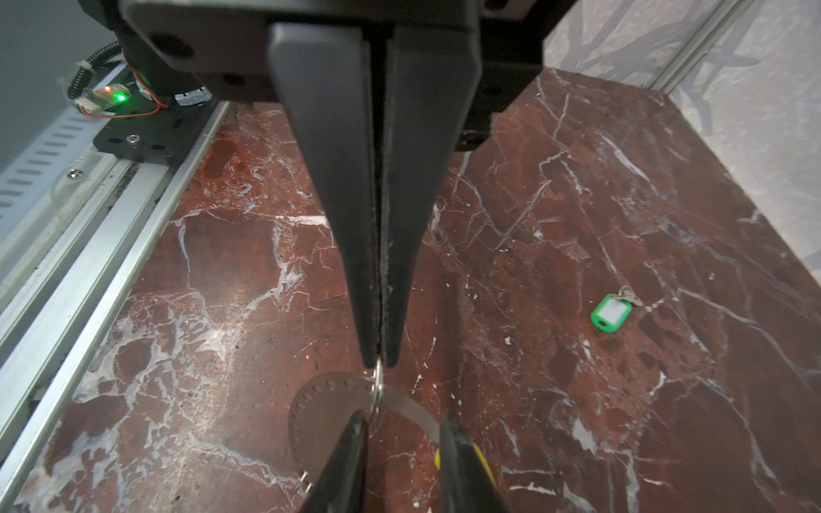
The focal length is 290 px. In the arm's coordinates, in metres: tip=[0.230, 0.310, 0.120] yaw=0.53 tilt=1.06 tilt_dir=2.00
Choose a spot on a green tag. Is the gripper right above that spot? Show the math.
Green tag: pixel (610, 315)
Where the gripper would land: (367, 444)
Error right in the image ~ 0.215 m
Error up in the image ~ 0.093 m
Image right, in the arm's axes = (cos(yaw), sin(yaw)) = (cos(0.53), sin(0.53)) = (0.863, 0.506)
Image up, in the arm's axes = (-sin(yaw), cos(yaw)) = (-0.506, 0.863)
Move = error right * image right + error up * image up = 0.215 * (0.863, 0.506) + 0.093 * (-0.506, 0.863) = (0.138, 0.189) m
Goal = tip + move = (0.230, 0.310) + (0.138, 0.189) = (0.368, 0.499) m
Distance to move = sqrt(0.138**2 + 0.189**2) = 0.234 m
Lined up (within 0.02 m)? 0.234 >= 0.02, so no
